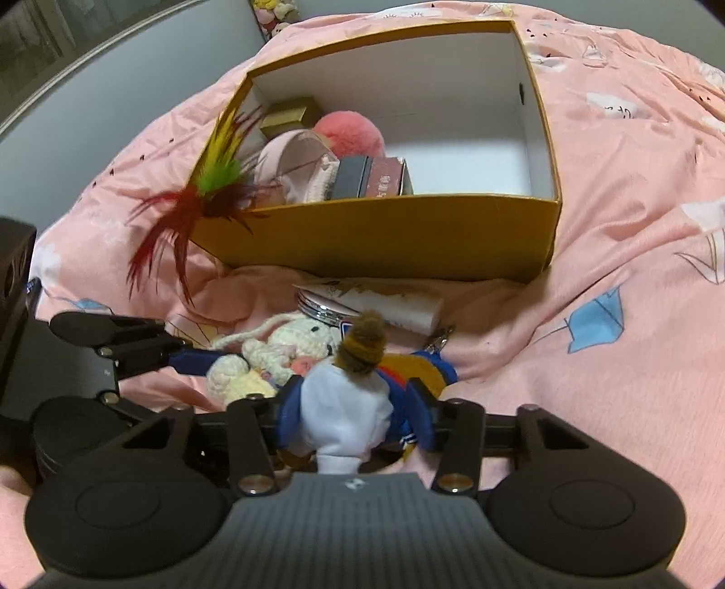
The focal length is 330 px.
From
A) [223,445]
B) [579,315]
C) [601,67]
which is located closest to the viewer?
[223,445]

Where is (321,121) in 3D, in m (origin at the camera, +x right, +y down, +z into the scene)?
(-0.036, -0.184, 0.304)

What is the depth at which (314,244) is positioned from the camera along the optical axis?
0.830 feet

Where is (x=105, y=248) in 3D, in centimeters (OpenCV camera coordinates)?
(-24.2, -5.4, 25.8)

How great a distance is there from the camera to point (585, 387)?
0.379 ft

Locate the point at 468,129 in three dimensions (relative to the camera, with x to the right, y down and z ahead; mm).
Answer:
(119, -188, 314)

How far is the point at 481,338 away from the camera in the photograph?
0.219 metres

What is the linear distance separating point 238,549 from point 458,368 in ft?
0.651

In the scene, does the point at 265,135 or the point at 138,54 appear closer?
the point at 265,135

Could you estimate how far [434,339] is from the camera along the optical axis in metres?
0.243

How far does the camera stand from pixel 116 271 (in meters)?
0.261

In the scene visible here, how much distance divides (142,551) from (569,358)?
17.0 centimetres

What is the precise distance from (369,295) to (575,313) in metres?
0.146

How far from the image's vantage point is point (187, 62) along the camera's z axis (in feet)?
4.217

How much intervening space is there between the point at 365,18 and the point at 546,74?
77.4cm

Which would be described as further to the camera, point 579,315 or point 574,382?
point 579,315

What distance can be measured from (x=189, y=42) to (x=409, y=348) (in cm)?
197.7

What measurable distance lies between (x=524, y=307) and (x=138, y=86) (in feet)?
5.806

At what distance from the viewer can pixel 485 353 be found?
207 millimetres

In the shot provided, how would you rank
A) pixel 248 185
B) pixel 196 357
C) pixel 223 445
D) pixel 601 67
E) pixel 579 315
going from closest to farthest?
pixel 223 445 → pixel 579 315 → pixel 196 357 → pixel 248 185 → pixel 601 67

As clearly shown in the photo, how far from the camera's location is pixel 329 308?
25.4 centimetres

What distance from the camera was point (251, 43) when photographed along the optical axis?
1627mm
